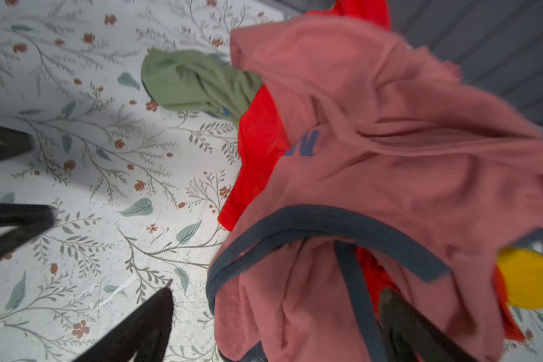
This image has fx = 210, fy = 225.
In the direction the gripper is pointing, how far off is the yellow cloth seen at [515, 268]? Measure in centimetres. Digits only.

7.3

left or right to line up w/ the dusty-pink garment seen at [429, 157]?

right

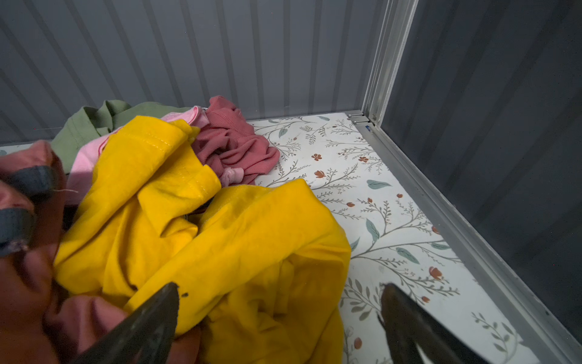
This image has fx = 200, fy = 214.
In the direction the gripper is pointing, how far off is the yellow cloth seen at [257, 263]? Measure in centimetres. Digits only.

3.6

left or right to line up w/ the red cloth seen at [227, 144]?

left

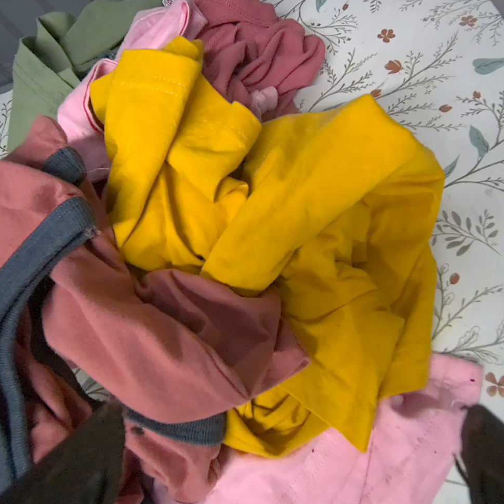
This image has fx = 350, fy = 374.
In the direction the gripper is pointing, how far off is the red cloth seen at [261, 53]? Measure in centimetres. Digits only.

27.6

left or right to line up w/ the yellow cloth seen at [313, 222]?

right

